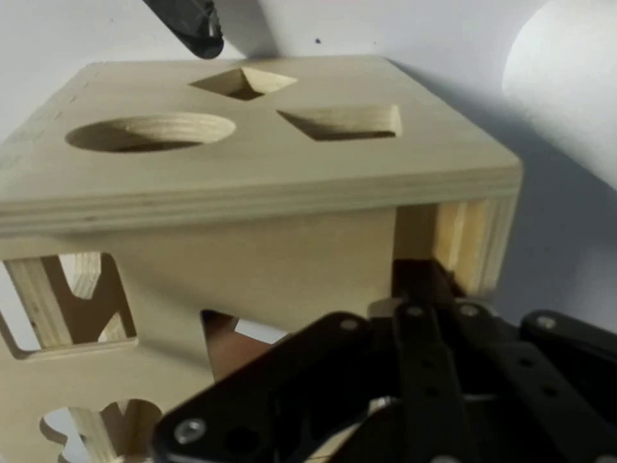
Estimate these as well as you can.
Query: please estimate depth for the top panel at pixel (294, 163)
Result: Approximately 0.120 m.
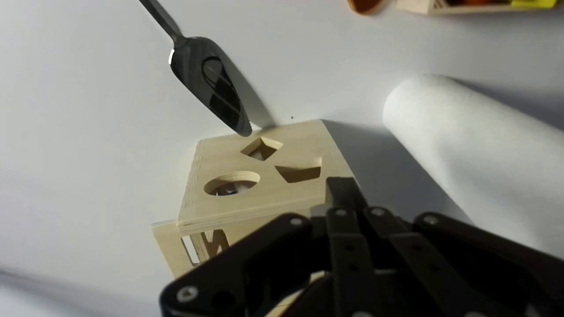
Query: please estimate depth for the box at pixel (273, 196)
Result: Approximately 0.245 m.
